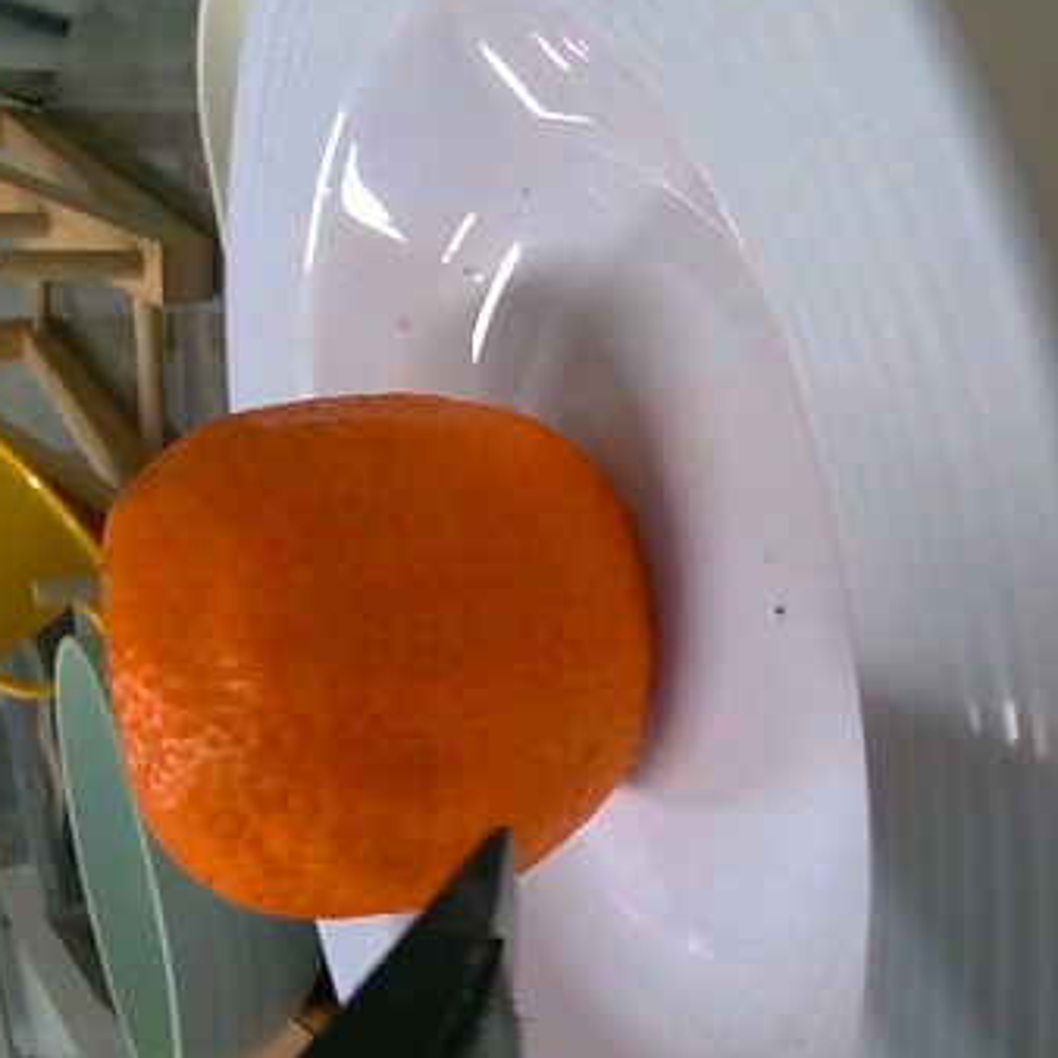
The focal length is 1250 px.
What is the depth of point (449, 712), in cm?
14.0
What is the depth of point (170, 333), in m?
0.41
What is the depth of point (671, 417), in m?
0.16
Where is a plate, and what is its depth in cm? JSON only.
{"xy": [618, 142], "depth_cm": 15.4}
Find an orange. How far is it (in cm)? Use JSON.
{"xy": [380, 649], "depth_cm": 13.7}
